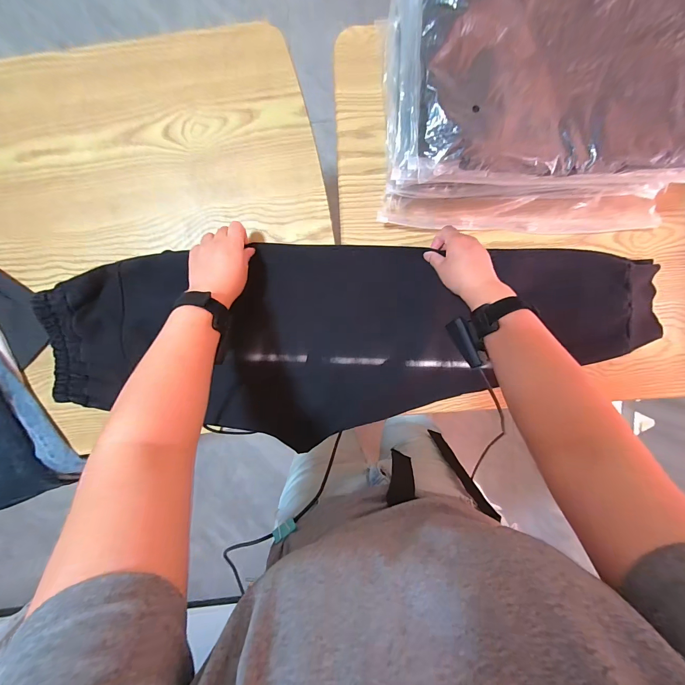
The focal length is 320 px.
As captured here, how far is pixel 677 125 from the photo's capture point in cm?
33.7

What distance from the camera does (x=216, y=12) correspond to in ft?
3.785

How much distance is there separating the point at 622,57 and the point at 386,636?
53.7 centimetres

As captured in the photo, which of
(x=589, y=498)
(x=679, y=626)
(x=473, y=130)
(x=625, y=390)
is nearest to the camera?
(x=679, y=626)

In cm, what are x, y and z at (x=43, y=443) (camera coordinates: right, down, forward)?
(-48.7, 16.4, 52.1)

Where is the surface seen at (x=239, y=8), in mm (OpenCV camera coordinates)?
(-369, -1196, 1147)

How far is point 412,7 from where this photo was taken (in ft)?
1.020

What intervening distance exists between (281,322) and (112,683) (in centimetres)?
41.2

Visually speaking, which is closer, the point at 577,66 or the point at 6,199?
the point at 577,66

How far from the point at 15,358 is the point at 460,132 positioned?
70.5 centimetres

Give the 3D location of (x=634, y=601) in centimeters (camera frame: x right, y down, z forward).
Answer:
(18.6, 16.4, 20.3)

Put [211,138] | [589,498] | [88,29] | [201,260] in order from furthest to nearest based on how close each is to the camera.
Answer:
[88,29]
[211,138]
[201,260]
[589,498]

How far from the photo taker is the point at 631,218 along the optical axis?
1.611 ft

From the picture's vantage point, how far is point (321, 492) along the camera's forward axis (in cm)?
45.8

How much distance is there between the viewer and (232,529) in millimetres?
1276

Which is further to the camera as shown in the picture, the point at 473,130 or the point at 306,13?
the point at 306,13

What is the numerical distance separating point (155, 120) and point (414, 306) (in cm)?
48.1

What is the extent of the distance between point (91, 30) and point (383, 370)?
1578 millimetres

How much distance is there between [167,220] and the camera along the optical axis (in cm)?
49.4

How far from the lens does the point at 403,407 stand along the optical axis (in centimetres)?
51.4

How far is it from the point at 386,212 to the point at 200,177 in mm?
287

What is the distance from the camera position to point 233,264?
416 millimetres

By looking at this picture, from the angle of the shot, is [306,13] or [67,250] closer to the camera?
[67,250]
